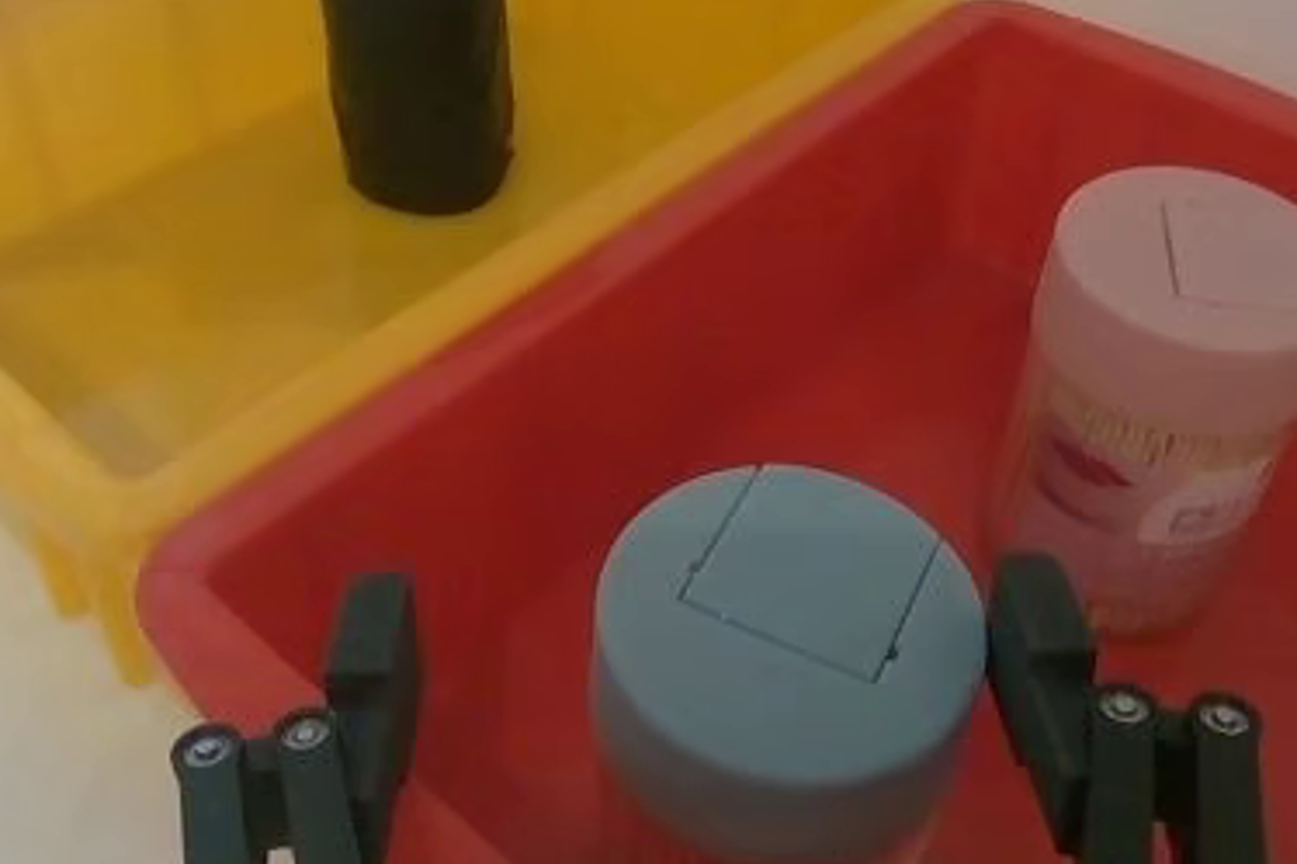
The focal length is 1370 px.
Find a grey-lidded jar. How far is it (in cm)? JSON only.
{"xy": [778, 574], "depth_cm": 17.9}
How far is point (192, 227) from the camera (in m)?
0.382
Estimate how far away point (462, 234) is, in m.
0.376
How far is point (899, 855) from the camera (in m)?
0.178
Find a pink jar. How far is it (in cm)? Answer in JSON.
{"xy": [1177, 379], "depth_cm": 22.0}
